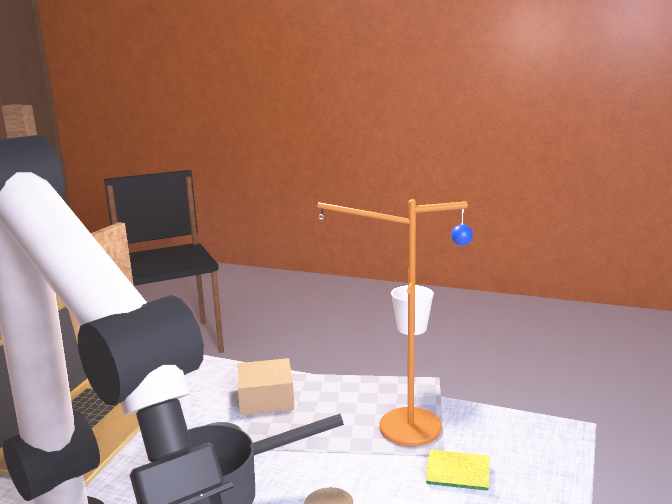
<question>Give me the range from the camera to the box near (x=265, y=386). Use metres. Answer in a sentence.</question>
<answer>The box near (x=265, y=386) sits 1.428 m from the camera.</answer>
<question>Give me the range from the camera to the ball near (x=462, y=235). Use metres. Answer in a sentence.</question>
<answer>The ball near (x=462, y=235) sits 1.198 m from the camera.</answer>
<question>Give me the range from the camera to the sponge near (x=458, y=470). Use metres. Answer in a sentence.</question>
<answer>The sponge near (x=458, y=470) sits 1.200 m from the camera.</answer>
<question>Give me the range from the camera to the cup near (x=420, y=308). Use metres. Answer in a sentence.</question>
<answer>The cup near (x=420, y=308) sits 1.388 m from the camera.</answer>
